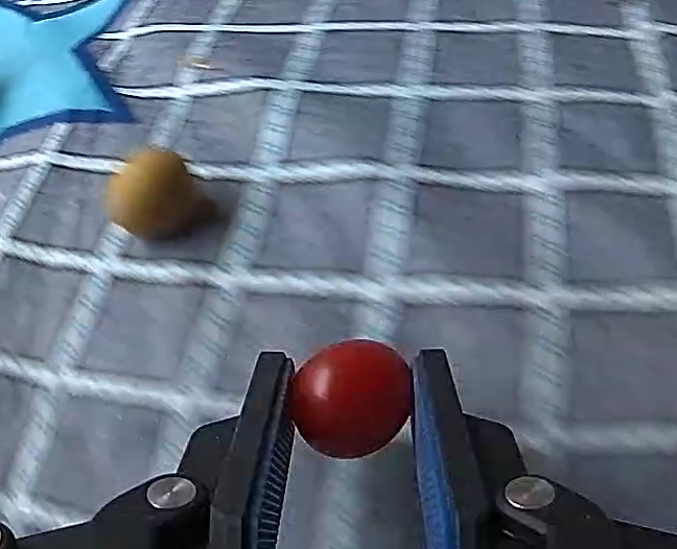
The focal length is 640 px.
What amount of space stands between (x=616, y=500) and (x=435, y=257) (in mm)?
79

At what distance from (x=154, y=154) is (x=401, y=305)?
0.08m

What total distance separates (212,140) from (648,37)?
164 millimetres

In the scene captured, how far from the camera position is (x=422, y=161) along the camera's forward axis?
191mm

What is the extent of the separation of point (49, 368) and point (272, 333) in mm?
66

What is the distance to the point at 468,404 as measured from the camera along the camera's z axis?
14.7 centimetres

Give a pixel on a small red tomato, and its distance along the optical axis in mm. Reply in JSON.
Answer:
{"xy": [352, 397], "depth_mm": 113}

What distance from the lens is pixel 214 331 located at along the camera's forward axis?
0.17 meters

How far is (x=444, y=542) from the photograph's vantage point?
80mm

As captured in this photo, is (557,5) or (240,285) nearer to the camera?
(240,285)

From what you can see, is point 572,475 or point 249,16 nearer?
point 572,475

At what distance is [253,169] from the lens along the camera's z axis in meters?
0.20

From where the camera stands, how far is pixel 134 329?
17.3 cm

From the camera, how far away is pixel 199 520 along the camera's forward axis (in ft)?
0.26

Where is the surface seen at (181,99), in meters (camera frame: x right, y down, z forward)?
(-0.058, -0.063, 0.226)

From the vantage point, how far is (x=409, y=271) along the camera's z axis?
0.17 meters

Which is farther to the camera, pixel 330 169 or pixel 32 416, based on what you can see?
pixel 330 169

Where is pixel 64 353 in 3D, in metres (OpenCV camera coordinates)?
(-0.078, 0.024, 0.172)
